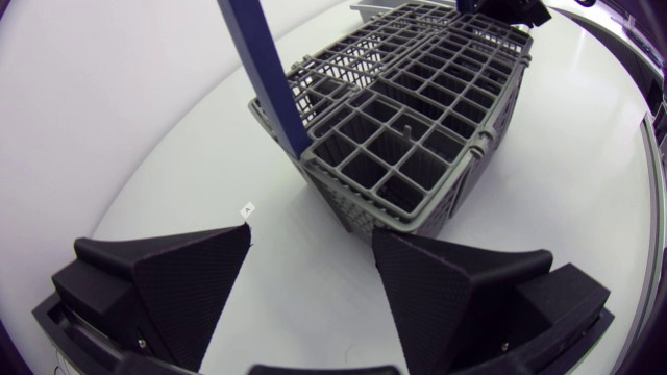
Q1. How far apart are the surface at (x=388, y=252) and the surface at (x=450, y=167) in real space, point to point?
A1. ~4.7 cm

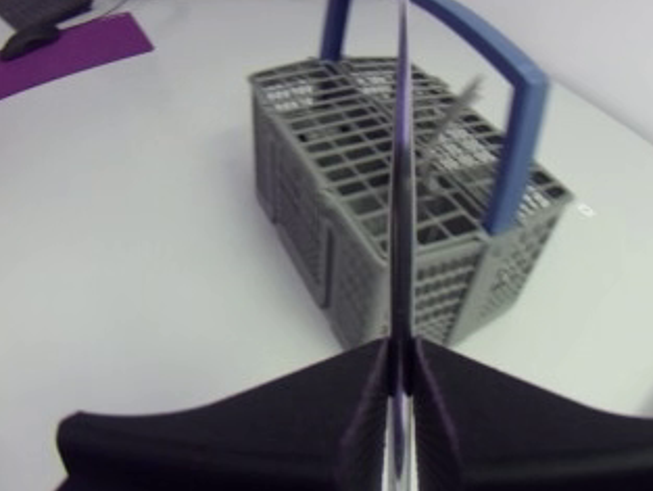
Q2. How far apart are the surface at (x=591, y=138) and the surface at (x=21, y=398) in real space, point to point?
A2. ~70.0 cm

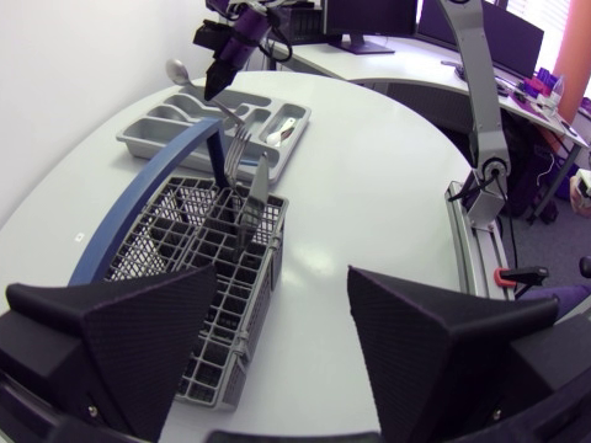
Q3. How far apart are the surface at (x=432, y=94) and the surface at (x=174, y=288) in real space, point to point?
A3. ~251.1 cm

